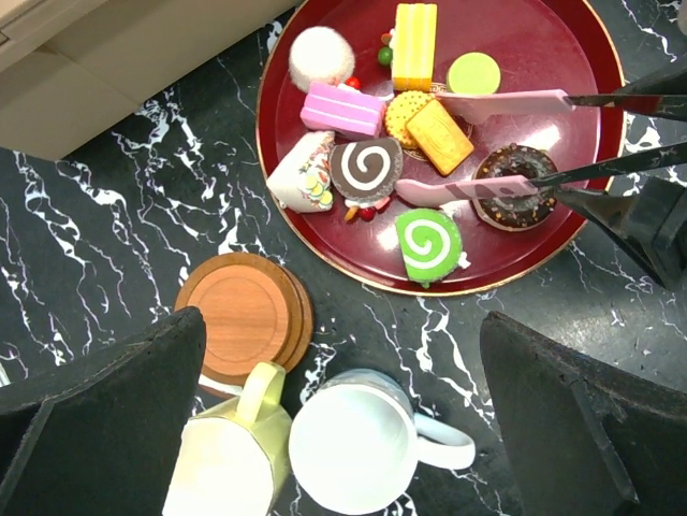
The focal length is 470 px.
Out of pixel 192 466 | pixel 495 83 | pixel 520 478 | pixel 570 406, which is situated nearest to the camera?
pixel 570 406

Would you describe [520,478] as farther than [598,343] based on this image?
No

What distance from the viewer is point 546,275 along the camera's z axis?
0.386 metres

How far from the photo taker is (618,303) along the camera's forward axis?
377 mm

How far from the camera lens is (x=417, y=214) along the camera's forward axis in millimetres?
366

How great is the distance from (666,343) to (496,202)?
0.594ft

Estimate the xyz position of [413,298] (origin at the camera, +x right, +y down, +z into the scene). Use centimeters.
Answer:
(6.1, 3.5, 40.0)

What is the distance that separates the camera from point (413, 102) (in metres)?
0.398

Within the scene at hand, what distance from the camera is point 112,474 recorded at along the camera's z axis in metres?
0.091

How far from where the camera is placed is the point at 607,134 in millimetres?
375

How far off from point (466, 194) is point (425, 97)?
4.18 inches

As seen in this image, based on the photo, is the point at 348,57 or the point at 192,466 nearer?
the point at 192,466

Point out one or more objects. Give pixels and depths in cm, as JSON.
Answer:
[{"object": "stacked brown coasters", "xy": [243, 317], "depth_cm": 37.7}, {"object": "pale yellow mug", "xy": [223, 468], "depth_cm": 29.8}, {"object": "white mug", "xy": [357, 457], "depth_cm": 33.1}]

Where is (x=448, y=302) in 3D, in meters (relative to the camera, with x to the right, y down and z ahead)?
(0.089, 0.038, 0.396)

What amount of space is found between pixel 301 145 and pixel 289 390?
21.2 cm

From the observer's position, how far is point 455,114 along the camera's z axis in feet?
1.295

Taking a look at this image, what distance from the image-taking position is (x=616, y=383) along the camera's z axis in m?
0.085

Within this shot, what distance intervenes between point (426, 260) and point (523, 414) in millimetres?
255
